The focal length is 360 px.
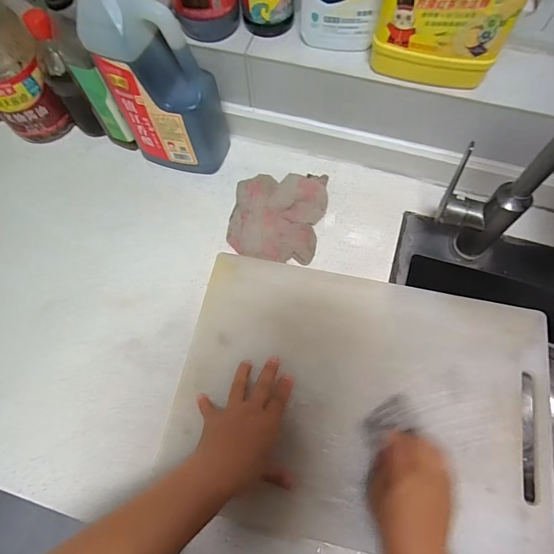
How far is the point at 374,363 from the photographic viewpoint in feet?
1.50

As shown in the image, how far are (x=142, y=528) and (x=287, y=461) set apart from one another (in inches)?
7.43

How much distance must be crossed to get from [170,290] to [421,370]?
0.35 m

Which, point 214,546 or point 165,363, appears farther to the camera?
point 165,363

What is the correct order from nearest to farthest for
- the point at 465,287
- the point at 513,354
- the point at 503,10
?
1. the point at 503,10
2. the point at 513,354
3. the point at 465,287

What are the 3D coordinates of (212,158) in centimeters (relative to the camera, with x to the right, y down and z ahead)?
(-10.1, -18.4, 57.7)

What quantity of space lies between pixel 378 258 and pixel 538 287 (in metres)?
0.23

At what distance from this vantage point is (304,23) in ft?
1.59

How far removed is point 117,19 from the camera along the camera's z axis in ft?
1.37

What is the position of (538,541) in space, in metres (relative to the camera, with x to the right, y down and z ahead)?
(0.283, 0.287, 0.377)

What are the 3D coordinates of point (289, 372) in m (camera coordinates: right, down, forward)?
(0.016, 0.121, 0.451)

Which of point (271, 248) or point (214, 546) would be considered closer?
point (214, 546)

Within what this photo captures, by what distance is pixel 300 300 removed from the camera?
484mm

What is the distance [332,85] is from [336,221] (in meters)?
0.19

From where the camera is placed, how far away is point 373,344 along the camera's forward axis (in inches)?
18.34

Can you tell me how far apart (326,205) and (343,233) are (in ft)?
0.17

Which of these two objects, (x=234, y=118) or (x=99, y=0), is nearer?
(x=99, y=0)

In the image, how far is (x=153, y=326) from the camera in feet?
1.63

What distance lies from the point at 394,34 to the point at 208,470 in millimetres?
504

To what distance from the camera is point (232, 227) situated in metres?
0.54

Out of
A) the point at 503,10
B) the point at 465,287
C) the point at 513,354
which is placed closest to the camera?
the point at 503,10

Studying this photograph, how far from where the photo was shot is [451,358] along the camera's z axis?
0.46m

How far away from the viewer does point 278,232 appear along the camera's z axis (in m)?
0.53
